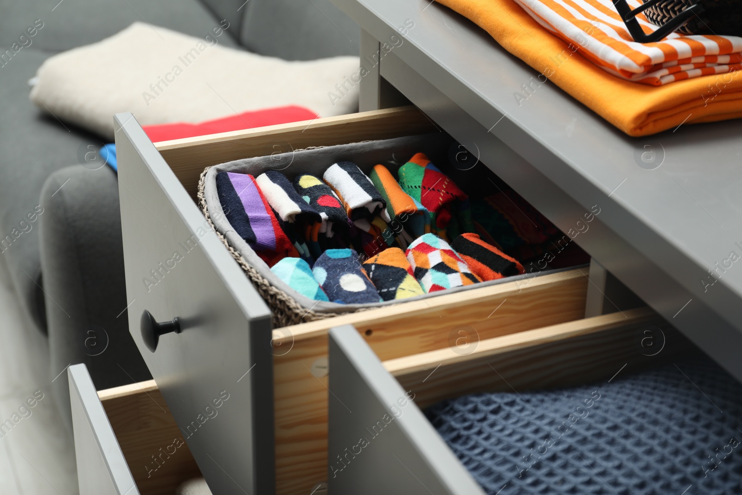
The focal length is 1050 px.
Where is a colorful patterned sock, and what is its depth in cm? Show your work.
Position in the image: (252, 214)
Edge pixels: (220, 172), (284, 255)
Span in pixels = √((284 - 220)² + (255 - 172)²) = 105 px
True span ≈ 9.3 cm
Depth = focal length × true span / span in pixels = 1050 × 9.3 / 105 = 93.0 cm
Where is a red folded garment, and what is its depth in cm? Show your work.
Position in the image: (228, 124)
Edge pixels: (148, 134), (315, 113)
Span in pixels = √((315 - 148)² + (134 - 113)²) = 168 px
True span ≈ 23.4 cm
Depth = focal length × true span / span in pixels = 1050 × 23.4 / 168 = 146.2 cm
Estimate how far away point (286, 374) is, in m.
0.784
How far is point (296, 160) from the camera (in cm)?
100.3
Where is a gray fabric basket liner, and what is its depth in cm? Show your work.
Position in the image: (316, 168)
Edge pixels: (206, 206), (568, 268)
Span in pixels = √((568 - 206)² + (268 - 206)²) = 367 px
True span ≈ 35.5 cm
Depth = focal length × true span / span in pixels = 1050 × 35.5 / 367 = 101.6 cm
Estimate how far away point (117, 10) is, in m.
2.066
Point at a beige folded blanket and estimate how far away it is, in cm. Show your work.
Position in the image: (184, 80)
Edge pixels: (37, 82), (355, 82)
Span in pixels = 355 - 37 = 318 px
True span ≈ 50.4 cm
Depth = focal length × true span / span in pixels = 1050 × 50.4 / 318 = 166.4 cm
